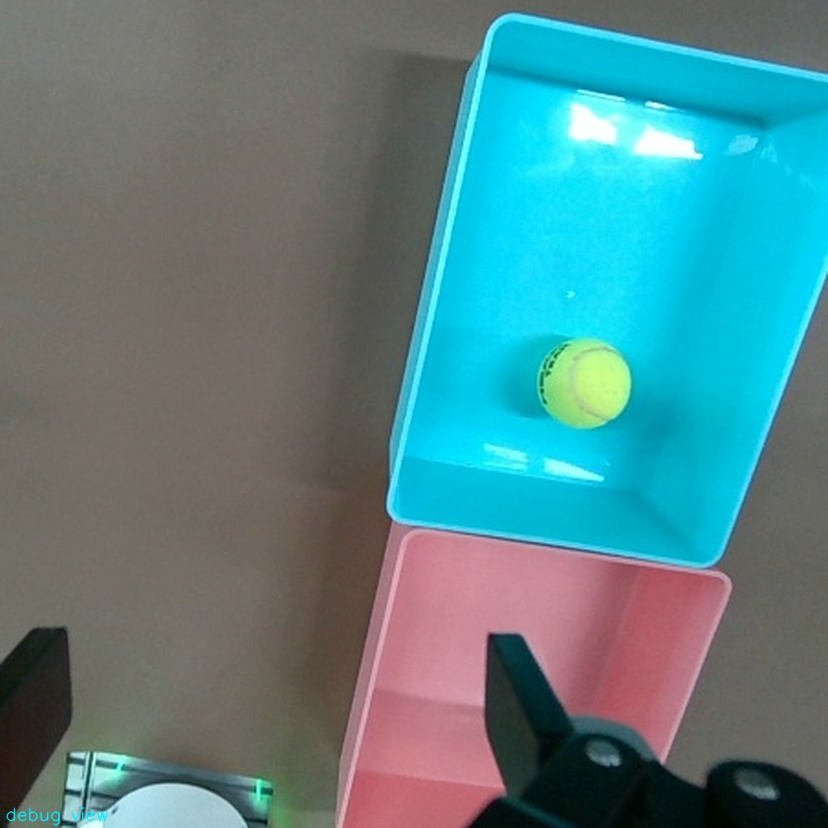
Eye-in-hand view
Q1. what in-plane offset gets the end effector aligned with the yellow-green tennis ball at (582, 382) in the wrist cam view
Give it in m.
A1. right by 0.190 meters, up by 0.027 meters

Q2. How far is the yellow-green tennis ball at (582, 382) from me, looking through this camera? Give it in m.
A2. 0.497 meters

